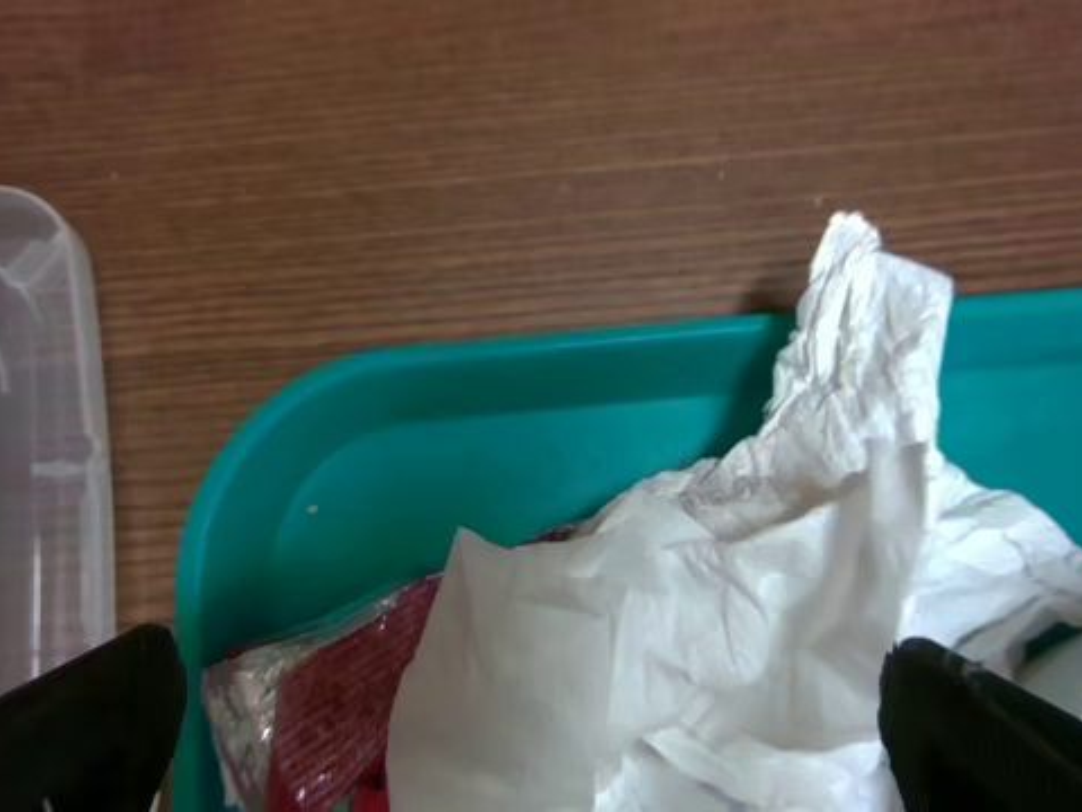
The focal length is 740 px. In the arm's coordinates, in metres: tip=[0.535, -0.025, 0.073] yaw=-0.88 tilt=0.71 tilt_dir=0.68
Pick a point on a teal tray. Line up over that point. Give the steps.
Teal tray: pixel (485, 436)
Going straight down, the gripper lands at: (530, 657)
Error right in the image ≈ -0.012 m
Error up in the image ≈ 0.047 m
Image right, in the arm's axes = (cos(yaw), sin(yaw)) = (cos(-0.88), sin(-0.88)) = (0.637, -0.771)
Image up, in the arm's axes = (-sin(yaw), cos(yaw)) = (0.771, 0.637)
Move = error right * image right + error up * image up = -0.012 * (0.637, -0.771) + 0.047 * (0.771, 0.637) = (0.029, 0.039) m
New position = tip + move = (0.535, -0.025) + (0.029, 0.039) = (0.564, 0.014) m
Distance to move = sqrt(0.029^2 + 0.039^2) = 0.049 m
Lined up already (within 0.02 m)? 0.049 >= 0.02, so no
